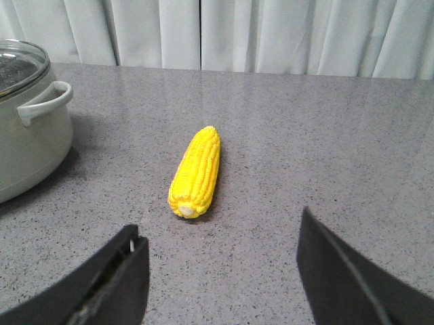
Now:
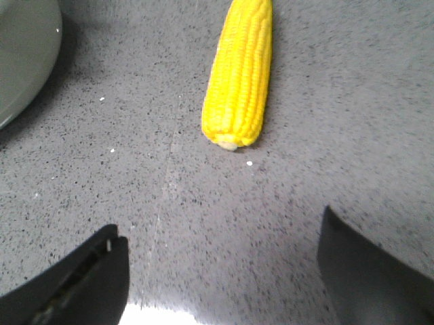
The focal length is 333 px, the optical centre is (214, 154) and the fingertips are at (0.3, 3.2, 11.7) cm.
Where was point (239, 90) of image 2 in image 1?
[197, 174]
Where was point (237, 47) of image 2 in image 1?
[197, 153]
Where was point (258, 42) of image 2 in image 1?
[210, 154]
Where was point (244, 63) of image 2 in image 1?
[201, 162]
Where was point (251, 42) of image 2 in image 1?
[206, 152]
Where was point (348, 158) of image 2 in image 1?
[272, 229]
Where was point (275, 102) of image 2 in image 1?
[221, 195]
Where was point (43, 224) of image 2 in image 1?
[20, 272]
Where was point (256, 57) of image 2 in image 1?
[209, 160]
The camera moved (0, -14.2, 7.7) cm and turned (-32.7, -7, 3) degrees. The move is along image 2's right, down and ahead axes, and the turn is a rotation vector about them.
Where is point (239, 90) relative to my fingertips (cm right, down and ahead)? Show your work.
Same point in image 1: (197, 174)
Lens distortion: small
With the camera's turn undone = (197, 174) rotated by (32.7, 7, -3) degrees = (235, -33)
Disparity in y = -33 - 90 = -123 px
Pixels from centre = -33 - 154 = -187 px
Depth = (focal length · move down - pixels from centre · move ahead) / disparity = (333 · (-14.2) - (-187) · 7.7) / (-123) = (-4728.6 - (-1439.9)) / (-123) = -3288.7 / (-123) = 26.7 cm
Right of the camera = (x - centre x) · depth / focal length = (239 - 214) · 26.7 / 333 = 2.0 cm
Down from the camera = (y - centre y) · depth / focal length = (90 - 154) · 26.7 / 333 = -5.1 cm
From the fingertips = (right, down, depth) - fingertips = (2.0, -5.1, 26.7) - (0.3, 3.2, 11.7) = (1.7, -8.3, 15.0) cm
Would the fingertips close on that exact spot? no
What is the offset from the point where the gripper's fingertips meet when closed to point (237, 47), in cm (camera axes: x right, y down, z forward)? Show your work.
Same point in image 1: (197, 153)
Lens distortion: small
With the camera's turn undone = (197, 153) rotated by (32.7, 7, -3) degrees = (234, -62)
Disparity in y = -62 - 47 = -109 px
Pixels from centre = -62 - 154 = -216 px
Depth = (focal length · move down - pixels from centre · move ahead) / disparity = (333 · (-14.2) - (-216) · 7.7) / (-109) = (-4728.6 - (-1663.2)) / (-109) = -3065.4 / (-109) = 28.1 cm
Right of the camera = (x - centre x) · depth / focal length = (237 - 214) · 28.1 / 333 = 1.9 cm
Down from the camera = (y - centre y) · depth / focal length = (47 - 154) · 28.1 / 333 = -9.0 cm
From the fingertips = (right, down, depth) - fingertips = (1.9, -9.0, 28.1) - (0.3, 3.2, 11.7) = (1.6, -12.2, 16.4) cm
Would the fingertips close on that exact spot? no
